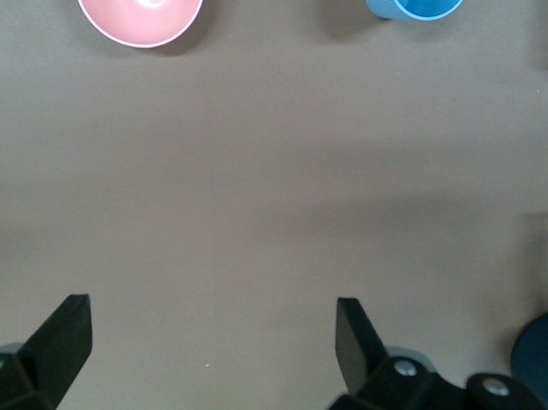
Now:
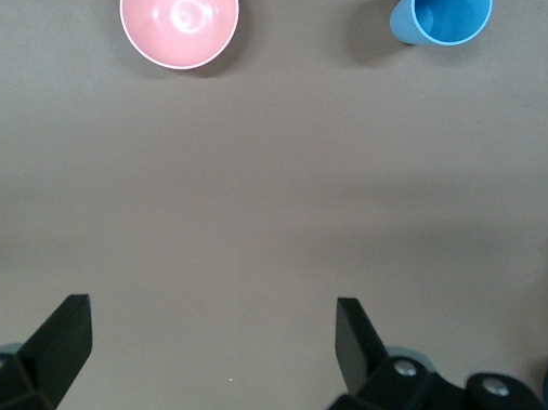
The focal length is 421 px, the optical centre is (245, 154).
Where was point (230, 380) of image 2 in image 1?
[206, 365]
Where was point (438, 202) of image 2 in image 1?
[413, 182]
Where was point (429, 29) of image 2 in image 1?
[406, 3]
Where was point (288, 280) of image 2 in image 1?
[263, 264]
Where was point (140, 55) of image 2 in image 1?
[99, 32]
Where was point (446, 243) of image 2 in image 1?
[421, 222]
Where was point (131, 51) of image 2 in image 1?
[90, 28]
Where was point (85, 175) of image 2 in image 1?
[45, 163]
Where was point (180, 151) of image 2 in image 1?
[147, 135]
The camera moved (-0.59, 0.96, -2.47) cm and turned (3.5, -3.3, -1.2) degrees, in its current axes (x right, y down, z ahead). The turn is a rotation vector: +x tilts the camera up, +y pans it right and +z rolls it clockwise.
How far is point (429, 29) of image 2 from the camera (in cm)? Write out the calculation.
Match in image 1: (406, 3)
Lens distortion: small
Corrected for the turn = (406, 3) rotated by (-3.5, 3.3, 1.2) degrees = (434, 32)
Disparity in x = 434 - 429 = 5 px, too small to triangulate
Depth by eye ≈ 53.0 cm
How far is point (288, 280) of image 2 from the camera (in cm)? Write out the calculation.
Match in image 1: (263, 264)
Lens distortion: small
Corrected for the turn = (263, 264) rotated by (-3.5, 3.3, 1.2) degrees = (285, 293)
Disparity in y = 293 - 280 = 13 px
Pixels from centre = 293 - 154 = 139 px
Depth = (focal length × move down - pixels from centre × move ahead) / disparity = (421 × 0.96 - 139 × (-2.47)) / 13 = (404.16 - (-343.33)) / 13 = 747.49 / 13 = 57.5 cm
